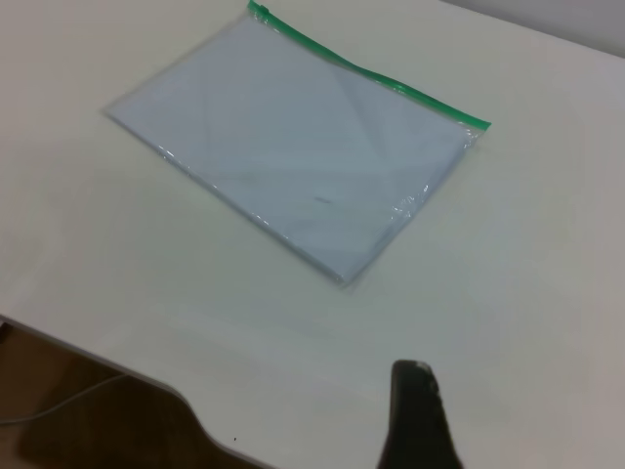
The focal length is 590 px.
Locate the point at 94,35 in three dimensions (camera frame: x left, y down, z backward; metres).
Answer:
(0.239, -0.229, -0.672)

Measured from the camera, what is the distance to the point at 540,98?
65.9 cm

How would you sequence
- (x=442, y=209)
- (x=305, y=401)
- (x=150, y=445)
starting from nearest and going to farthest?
(x=305, y=401) < (x=442, y=209) < (x=150, y=445)

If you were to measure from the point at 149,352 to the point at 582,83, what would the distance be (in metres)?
0.546

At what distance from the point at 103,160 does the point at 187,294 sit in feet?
0.564

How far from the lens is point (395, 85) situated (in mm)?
655

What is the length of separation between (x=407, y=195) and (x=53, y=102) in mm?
375

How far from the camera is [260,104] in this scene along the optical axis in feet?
2.070

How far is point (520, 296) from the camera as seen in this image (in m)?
0.528

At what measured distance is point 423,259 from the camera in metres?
0.542

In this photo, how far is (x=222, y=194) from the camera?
0.567 metres

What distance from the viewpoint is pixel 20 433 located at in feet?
3.986

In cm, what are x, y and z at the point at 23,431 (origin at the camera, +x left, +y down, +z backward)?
(57.5, 39.0, -121.8)

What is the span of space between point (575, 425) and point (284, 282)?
0.260 metres

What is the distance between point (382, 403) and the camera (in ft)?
1.547

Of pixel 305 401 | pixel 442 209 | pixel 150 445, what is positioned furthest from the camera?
pixel 150 445

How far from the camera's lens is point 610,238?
0.566 metres

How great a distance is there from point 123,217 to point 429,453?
498mm

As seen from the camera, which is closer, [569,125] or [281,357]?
[281,357]

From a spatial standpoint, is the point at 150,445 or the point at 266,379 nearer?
the point at 266,379

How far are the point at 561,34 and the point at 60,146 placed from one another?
58.6cm

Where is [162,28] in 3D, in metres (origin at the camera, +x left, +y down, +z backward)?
(0.165, -0.241, -0.684)

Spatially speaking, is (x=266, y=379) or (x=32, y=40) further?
(x=32, y=40)
